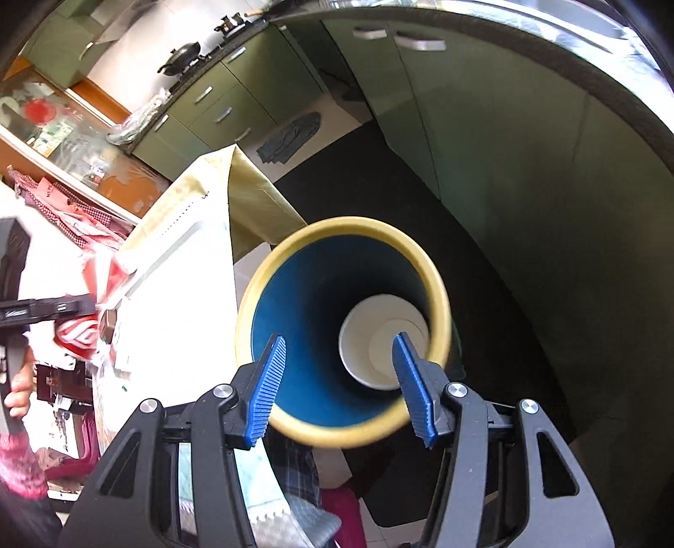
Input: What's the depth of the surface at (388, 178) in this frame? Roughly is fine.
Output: 104 centimeters
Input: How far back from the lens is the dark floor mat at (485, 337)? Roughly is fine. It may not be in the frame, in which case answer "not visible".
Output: 66 centimeters
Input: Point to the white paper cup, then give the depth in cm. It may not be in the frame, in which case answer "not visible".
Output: (379, 329), 35 centimeters
